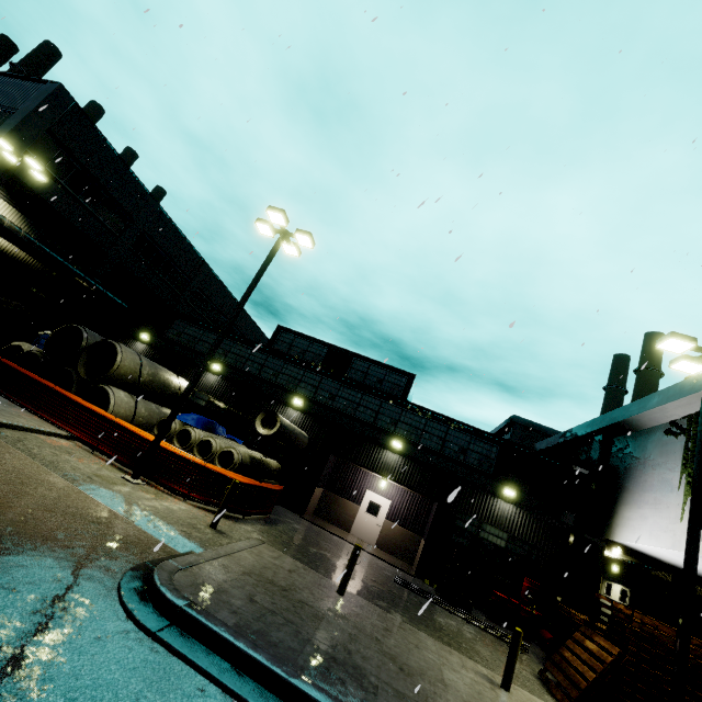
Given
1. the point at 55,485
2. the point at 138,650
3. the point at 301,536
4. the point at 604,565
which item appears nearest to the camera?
the point at 138,650

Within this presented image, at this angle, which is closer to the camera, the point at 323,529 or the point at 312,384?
the point at 323,529

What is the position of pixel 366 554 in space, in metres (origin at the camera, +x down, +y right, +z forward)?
(9.48, 0.74, 16.36)

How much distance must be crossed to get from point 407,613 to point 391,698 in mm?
5725

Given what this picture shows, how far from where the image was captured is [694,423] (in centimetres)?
1280

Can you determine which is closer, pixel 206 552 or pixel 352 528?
pixel 206 552

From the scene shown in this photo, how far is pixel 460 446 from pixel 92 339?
18600mm

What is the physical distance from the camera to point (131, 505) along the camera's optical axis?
8633mm

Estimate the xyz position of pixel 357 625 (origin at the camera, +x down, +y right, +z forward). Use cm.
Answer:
(579, 13, 739)

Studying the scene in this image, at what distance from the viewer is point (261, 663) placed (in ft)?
15.4

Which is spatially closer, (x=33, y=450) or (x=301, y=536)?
(x=33, y=450)

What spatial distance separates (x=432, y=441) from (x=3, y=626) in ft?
57.0

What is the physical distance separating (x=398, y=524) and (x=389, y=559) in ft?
7.36

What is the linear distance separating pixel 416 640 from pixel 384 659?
7.22 feet

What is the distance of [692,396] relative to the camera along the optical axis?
12.3 meters

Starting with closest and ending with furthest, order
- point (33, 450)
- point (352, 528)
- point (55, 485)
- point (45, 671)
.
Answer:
point (45, 671) → point (55, 485) → point (33, 450) → point (352, 528)

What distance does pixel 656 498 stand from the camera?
535 inches

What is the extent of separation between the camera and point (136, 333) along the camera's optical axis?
79.0ft

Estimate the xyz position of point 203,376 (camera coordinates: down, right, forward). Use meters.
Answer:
(1.63, -9.31, 22.14)

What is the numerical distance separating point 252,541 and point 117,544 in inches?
149

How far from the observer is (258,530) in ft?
38.5

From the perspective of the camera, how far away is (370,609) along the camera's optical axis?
28.7 ft

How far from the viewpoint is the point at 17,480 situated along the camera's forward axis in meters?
7.33
